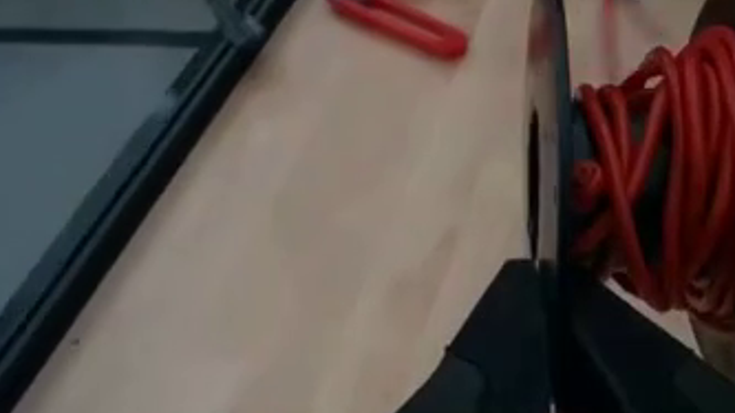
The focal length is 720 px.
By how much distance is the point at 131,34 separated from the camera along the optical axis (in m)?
2.247

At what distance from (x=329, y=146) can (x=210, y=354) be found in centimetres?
15.1

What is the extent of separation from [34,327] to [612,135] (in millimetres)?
403

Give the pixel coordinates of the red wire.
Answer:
(674, 179)

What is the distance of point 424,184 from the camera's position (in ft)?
1.421

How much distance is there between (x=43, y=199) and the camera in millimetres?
1868

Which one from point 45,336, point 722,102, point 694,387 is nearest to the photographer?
point 694,387

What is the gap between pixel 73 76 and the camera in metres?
2.196

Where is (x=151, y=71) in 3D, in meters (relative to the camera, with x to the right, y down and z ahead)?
(-0.588, -0.377, 2.096)

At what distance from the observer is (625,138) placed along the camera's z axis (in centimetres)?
10.8

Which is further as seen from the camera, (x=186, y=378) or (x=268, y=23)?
(x=268, y=23)

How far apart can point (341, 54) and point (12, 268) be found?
4.745 ft

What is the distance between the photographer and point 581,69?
0.450 meters

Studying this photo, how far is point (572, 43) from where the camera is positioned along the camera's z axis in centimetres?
46.9

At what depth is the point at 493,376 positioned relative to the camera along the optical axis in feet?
0.226

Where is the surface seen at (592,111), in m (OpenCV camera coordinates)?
(0.037, -0.016, 0.113)

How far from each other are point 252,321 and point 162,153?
0.153 m

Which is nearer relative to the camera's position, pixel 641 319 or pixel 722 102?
pixel 641 319
